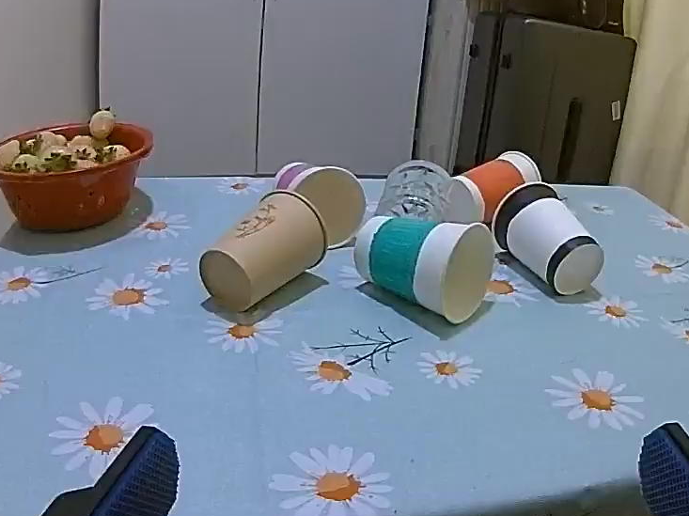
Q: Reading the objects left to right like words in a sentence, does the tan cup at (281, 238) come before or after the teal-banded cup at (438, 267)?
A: Before
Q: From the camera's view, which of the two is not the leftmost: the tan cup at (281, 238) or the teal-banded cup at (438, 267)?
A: The teal-banded cup
